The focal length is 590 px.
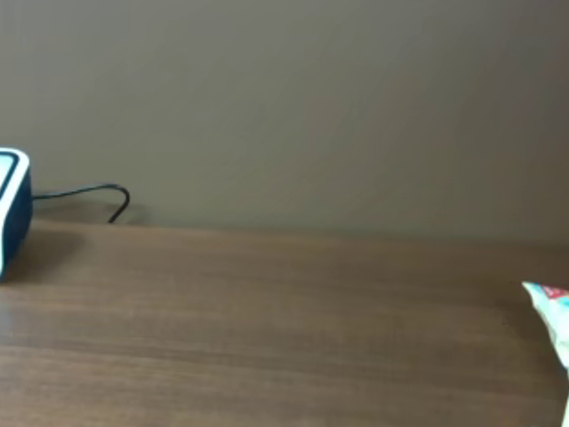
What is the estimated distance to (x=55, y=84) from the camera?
568 millimetres

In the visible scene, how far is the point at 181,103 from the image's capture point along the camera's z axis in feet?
1.93

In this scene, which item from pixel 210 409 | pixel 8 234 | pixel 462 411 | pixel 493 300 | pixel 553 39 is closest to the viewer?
pixel 210 409

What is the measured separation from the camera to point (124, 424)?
350 millimetres

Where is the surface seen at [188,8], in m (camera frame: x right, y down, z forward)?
(-0.091, -0.191, 0.553)

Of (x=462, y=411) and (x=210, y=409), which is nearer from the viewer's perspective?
(x=210, y=409)

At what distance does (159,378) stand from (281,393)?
84 millimetres

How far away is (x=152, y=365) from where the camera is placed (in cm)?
40.6

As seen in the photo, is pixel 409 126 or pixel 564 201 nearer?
pixel 409 126

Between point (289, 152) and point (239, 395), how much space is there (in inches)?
11.62

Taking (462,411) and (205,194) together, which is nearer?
(462,411)

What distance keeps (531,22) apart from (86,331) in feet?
1.59

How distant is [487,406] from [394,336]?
0.286 ft

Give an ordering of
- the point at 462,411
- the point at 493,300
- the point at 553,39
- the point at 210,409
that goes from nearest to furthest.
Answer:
1. the point at 210,409
2. the point at 462,411
3. the point at 493,300
4. the point at 553,39

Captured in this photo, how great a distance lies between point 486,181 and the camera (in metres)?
0.65

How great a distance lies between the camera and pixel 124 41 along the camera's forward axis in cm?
55.9

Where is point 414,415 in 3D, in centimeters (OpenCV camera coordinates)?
(8.3, 13.1, 39.5)

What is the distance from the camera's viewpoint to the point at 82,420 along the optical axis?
34.7 cm

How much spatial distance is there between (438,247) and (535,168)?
0.12m

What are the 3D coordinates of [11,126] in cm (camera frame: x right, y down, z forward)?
(-28.1, -9.1, 57.9)

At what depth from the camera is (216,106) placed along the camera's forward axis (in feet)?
1.94

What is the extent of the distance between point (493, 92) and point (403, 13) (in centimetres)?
11.9

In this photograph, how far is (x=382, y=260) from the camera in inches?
23.73
